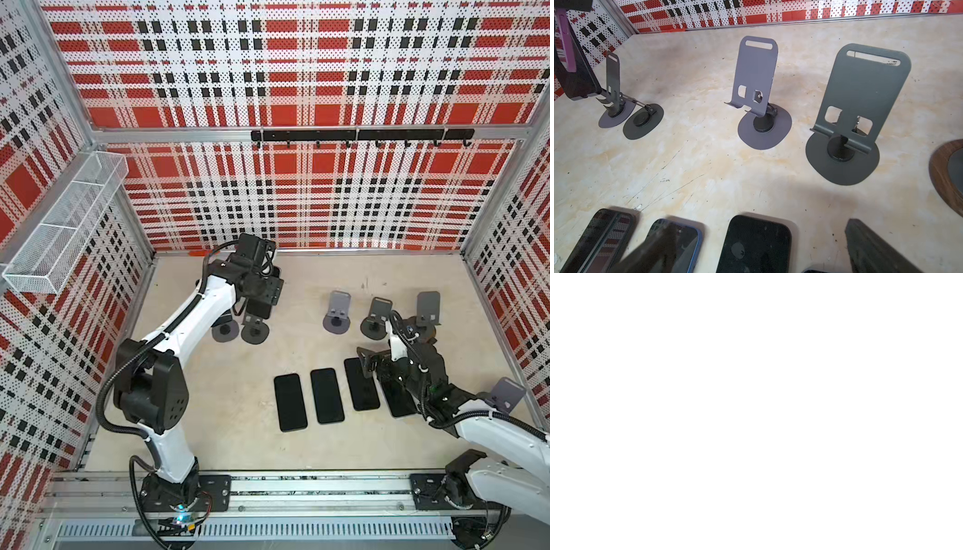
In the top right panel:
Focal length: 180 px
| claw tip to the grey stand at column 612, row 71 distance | 34.2 centimetres |
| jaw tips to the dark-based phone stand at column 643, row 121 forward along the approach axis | 25.6 centimetres |
